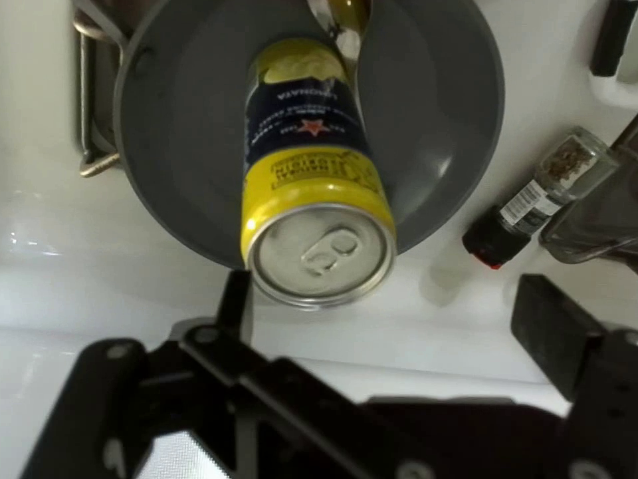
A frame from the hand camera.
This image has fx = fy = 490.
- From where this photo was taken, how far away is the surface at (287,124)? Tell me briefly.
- Maybe 191 mm.
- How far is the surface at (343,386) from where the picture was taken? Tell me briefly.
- 320 mm.
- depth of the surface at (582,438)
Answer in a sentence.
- It's 78 mm away.
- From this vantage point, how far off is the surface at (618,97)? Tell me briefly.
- Approximately 334 mm.
